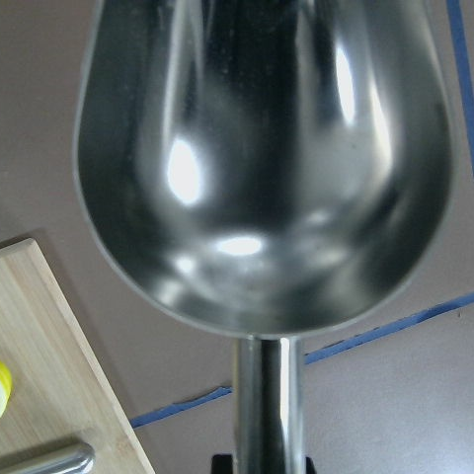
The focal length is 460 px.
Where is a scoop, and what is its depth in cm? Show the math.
Position in the image: (265, 143)
Edge pixels: (99, 237), (432, 237)
Size in the image = 432 - 99 = 333 px
Actual size ~ 8.4 cm
Distance from the camera = focal length * actual size / size in the image = 460 * 8.4 / 333 = 11.6 cm
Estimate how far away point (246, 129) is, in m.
0.119
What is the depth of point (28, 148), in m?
0.312
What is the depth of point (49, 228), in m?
0.330
